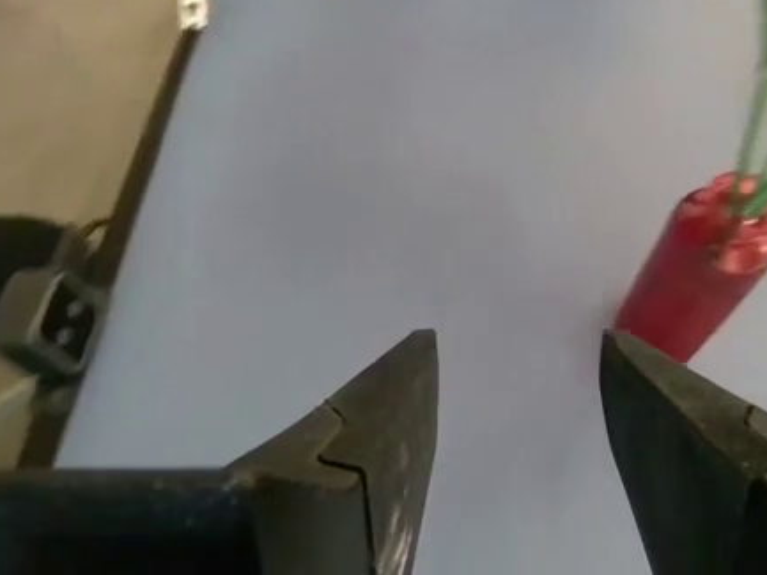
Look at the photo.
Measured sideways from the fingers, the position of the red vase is 9.9 centimetres right.
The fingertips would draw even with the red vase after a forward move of 14.3 centimetres.
